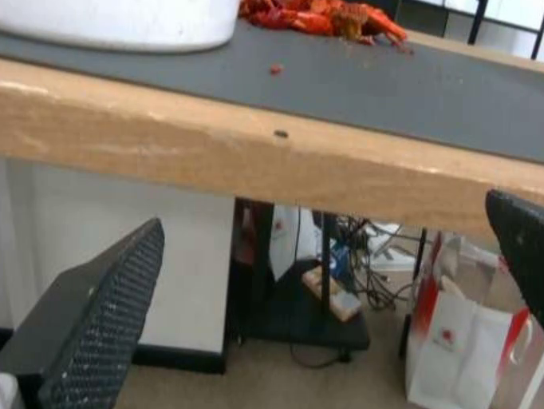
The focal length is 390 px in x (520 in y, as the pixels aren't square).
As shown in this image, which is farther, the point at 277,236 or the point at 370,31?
the point at 277,236

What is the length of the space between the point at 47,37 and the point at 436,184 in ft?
0.682

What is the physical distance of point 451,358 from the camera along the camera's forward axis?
101.9 centimetres

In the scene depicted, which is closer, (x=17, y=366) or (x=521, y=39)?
(x=17, y=366)

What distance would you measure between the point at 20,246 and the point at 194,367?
0.472 metres

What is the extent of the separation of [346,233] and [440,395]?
52.5 cm

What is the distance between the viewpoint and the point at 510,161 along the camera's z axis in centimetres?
19.6

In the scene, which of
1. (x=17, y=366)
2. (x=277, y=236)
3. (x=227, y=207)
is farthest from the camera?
(x=277, y=236)

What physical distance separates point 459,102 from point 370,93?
78 millimetres

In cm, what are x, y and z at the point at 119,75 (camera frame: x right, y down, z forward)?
(-7.5, -4.8, 19.1)

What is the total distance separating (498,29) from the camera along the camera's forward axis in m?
2.531

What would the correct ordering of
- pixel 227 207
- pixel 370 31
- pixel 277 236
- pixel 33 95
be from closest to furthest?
pixel 33 95 → pixel 370 31 → pixel 227 207 → pixel 277 236

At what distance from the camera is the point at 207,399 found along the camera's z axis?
3.325 feet

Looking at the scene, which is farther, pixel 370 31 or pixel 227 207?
pixel 227 207

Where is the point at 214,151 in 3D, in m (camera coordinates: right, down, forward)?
(-0.025, -0.018, 0.169)

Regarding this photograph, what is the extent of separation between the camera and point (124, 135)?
0.167m

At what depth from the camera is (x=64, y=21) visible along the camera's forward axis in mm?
205

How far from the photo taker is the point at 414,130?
0.203 metres

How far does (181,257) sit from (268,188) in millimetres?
816

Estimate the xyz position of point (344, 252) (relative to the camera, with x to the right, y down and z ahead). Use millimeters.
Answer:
(264, 128, 1379)

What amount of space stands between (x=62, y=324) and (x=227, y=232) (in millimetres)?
855

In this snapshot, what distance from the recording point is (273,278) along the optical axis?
1.253m

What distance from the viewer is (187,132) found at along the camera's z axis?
0.545 feet
